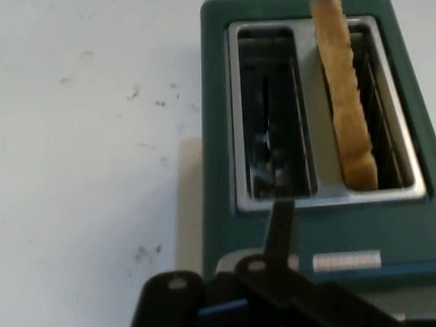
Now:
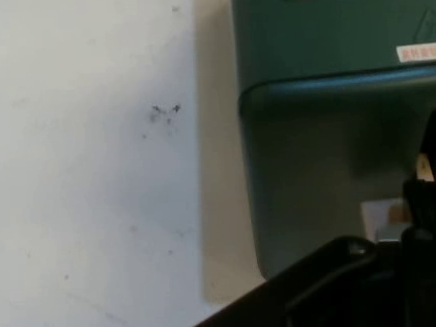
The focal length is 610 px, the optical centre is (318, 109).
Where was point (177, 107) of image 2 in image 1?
[159, 249]
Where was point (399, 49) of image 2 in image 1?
[314, 258]
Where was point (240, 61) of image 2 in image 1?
[204, 262]
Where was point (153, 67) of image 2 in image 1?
[140, 212]
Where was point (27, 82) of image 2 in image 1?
[35, 223]
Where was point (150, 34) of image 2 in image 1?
[140, 182]
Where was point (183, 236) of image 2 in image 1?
out of view
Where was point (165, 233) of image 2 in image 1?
out of view
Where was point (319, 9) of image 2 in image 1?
[262, 224]
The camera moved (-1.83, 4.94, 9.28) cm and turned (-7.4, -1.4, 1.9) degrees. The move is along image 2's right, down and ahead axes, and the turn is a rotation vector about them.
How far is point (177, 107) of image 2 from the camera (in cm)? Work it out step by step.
Same point in image 1: (159, 249)
Lens distortion: small
With the camera's turn undone = (159, 249) rotated by (7.4, 1.4, -1.9) degrees = (181, 172)
Parallax in y = 172 - 107 = 65 px
Pixels from centre = 172 - 109 = 63 px
Depth = (focal length * move down - pixels from centre * move ahead) / parallax = (610 * 4.94 - 63 * 9.28) / 65 = (3013.4 - 584.64) / 65 = 2428.76 / 65 = 37.4 cm
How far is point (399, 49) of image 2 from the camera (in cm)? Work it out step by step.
Same point in image 1: (314, 258)
Lens distortion: small
With the camera's turn undone = (314, 258) rotated by (7.4, 1.4, -1.9) degrees = (332, 176)
Parallax in y = 176 - 49 = 127 px
Pixels from centre = 176 - 109 = 67 px
Depth = (focal length * move down - pixels from centre * move ahead) / parallax = (610 * 4.94 - 67 * 9.28) / 127 = (3013.4 - 621.76) / 127 = 2391.64 / 127 = 18.8 cm
